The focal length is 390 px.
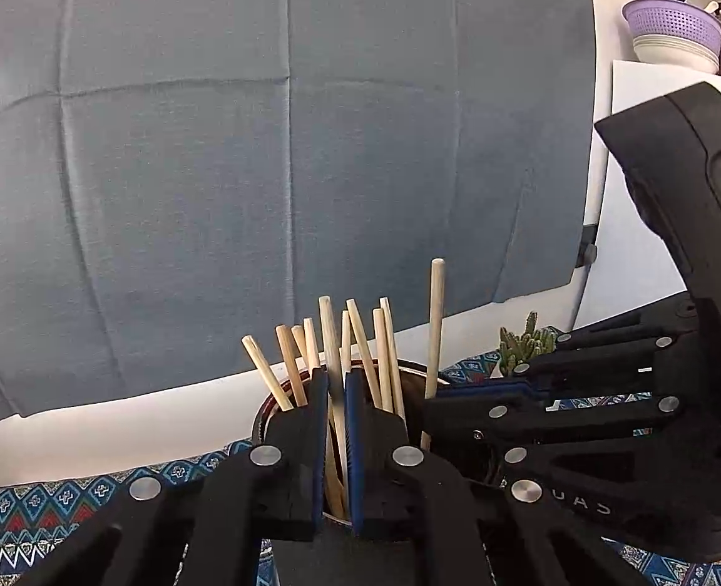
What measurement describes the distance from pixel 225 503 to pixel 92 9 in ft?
1.194

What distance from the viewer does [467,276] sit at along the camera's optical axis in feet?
1.790

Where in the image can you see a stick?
[332,341]

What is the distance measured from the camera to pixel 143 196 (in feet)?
0.949

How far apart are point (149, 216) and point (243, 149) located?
0.104m

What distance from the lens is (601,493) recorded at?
6.7 centimetres

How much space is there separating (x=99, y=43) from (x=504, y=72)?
1.565 ft

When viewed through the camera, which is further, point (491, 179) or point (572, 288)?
point (572, 288)

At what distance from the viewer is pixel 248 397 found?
430 mm

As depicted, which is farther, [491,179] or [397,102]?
[491,179]

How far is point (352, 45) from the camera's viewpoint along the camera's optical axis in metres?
0.329

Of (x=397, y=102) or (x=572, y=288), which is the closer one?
(x=397, y=102)

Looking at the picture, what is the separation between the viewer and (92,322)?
30.5 centimetres

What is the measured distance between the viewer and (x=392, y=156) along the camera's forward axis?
1.313 ft

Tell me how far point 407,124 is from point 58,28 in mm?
367

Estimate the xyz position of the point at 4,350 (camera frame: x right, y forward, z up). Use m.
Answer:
(-0.353, 0.258, -0.061)

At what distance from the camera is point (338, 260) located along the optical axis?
0.419 metres

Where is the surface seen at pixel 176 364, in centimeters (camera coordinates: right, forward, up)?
(-19.4, 37.1, -7.7)
